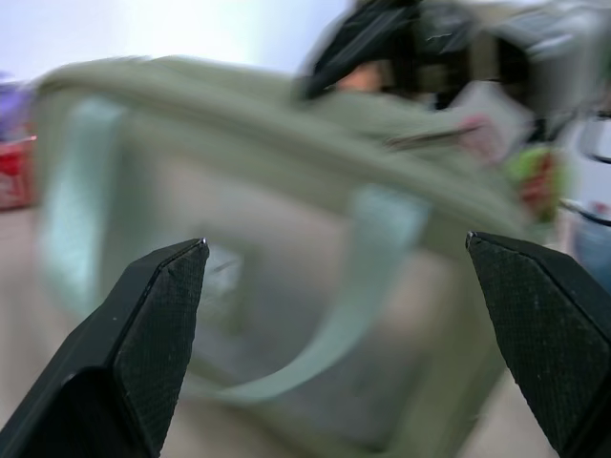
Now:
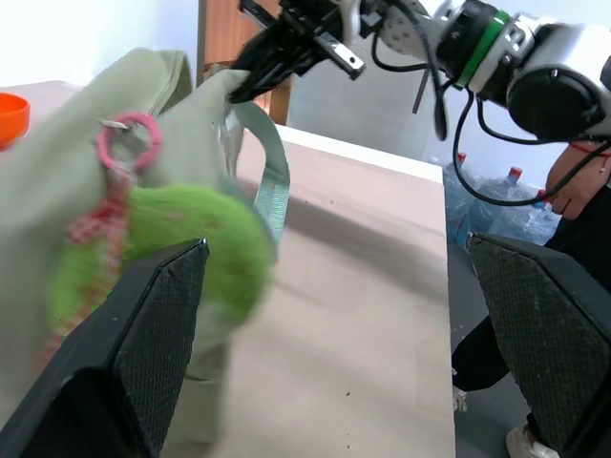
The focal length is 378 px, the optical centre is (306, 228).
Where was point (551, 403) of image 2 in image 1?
on the gripper
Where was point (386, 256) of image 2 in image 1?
hidden
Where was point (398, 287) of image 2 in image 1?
hidden
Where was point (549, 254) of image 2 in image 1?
on the gripper
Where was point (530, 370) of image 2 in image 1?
on the gripper
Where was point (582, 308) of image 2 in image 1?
on the gripper
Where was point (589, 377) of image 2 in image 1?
on the gripper
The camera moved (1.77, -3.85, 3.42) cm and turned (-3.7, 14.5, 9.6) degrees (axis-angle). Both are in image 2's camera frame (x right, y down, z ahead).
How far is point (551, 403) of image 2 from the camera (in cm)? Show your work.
Match in image 1: it moves with the camera, so can't triangulate
Depth ≈ 6.8 cm
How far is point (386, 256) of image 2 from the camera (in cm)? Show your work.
Match in image 1: hidden, so can't triangulate
Depth ≈ 39.1 cm
